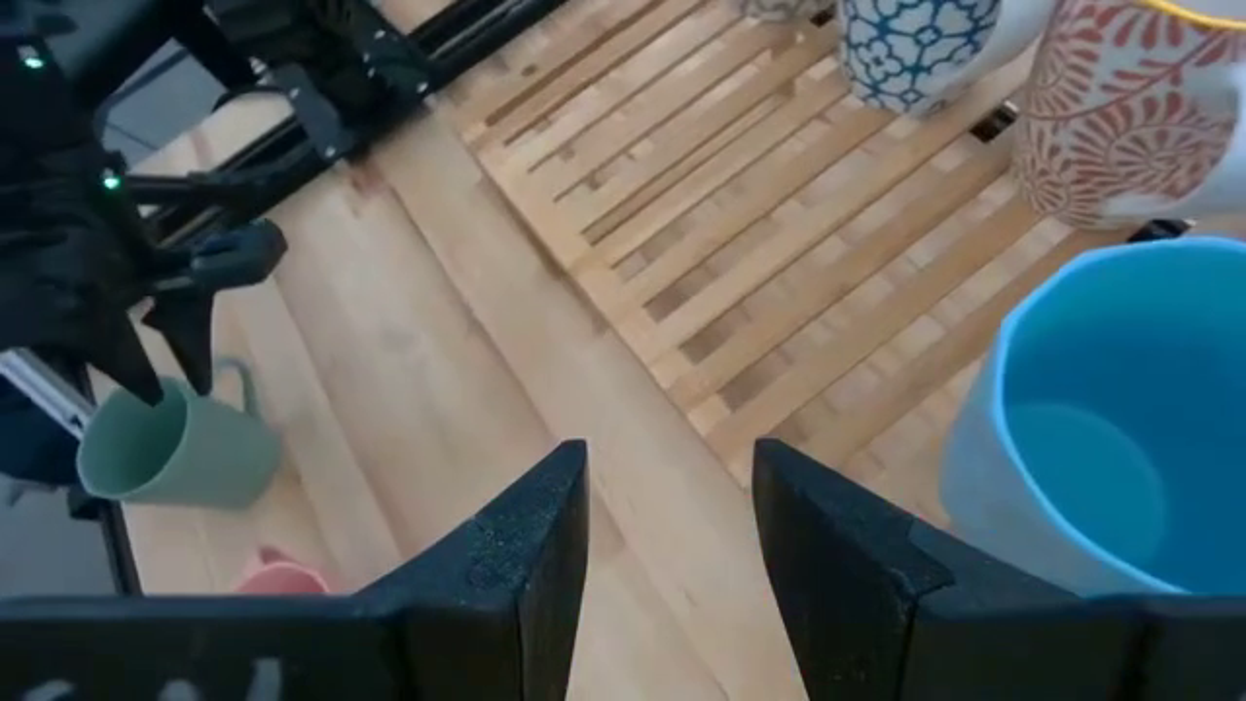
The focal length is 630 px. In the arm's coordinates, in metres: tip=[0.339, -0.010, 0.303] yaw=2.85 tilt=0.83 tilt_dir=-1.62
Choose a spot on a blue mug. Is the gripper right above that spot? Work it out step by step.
Blue mug: at (1110, 448)
Spot straight below the gripper: (745, 564)
Gap right in the image ≈ 0.128 m
Gap up in the image ≈ 0.033 m
Image right, in the arm's axes = (cos(yaw), sin(yaw)) = (cos(2.85), sin(2.85)) = (-0.958, 0.287)
Image up, in the arm's axes = (-sin(yaw), cos(yaw)) = (-0.287, -0.958)
Move = gap right × image right + gap up × image up = 0.128 × (-0.958, 0.287) + 0.033 × (-0.287, -0.958) = (-0.132, 0.005) m
Goal = tip + move = (0.339, -0.010) + (-0.132, 0.005) = (0.207, -0.005) m
Length of the move = √((-0.132)² + 0.005²) = 0.132 m
Lined up (within 0.02 m)? 0.132 ≥ 0.02, so no
